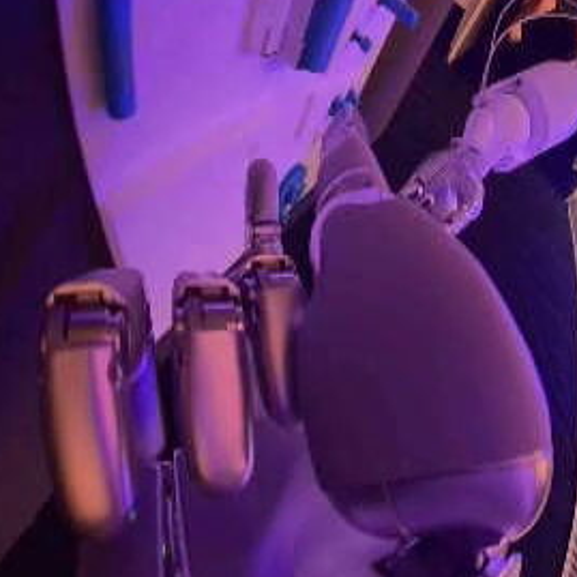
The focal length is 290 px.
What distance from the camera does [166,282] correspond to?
0.273m

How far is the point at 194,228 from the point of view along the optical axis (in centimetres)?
25.5

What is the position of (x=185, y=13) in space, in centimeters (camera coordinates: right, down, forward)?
(-5.2, -10.2, 10.8)

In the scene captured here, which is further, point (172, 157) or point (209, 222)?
point (209, 222)

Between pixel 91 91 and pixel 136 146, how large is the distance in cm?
4.4

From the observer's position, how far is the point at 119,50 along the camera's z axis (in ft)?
0.280

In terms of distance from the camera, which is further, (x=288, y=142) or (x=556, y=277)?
(x=556, y=277)

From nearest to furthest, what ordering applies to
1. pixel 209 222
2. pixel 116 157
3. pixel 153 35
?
1. pixel 153 35
2. pixel 116 157
3. pixel 209 222

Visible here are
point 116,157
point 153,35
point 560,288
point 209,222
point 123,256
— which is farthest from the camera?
point 560,288

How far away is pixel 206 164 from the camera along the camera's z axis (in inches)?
8.21

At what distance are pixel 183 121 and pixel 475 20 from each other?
1857mm

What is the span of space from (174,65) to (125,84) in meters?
0.040

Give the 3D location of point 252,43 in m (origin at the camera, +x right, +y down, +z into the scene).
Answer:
(-0.026, -0.123, 0.156)

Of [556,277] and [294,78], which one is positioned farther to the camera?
[556,277]

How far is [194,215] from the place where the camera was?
242mm

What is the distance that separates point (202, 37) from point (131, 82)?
50 millimetres

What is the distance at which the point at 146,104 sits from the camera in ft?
0.422

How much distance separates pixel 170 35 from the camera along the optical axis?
11.0 cm

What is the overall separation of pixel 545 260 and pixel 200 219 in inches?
90.97

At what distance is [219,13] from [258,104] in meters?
0.089

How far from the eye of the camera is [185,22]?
11.1 cm

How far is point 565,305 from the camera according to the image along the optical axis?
4.796 feet

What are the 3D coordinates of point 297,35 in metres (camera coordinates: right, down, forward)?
(0.003, -0.135, 0.163)
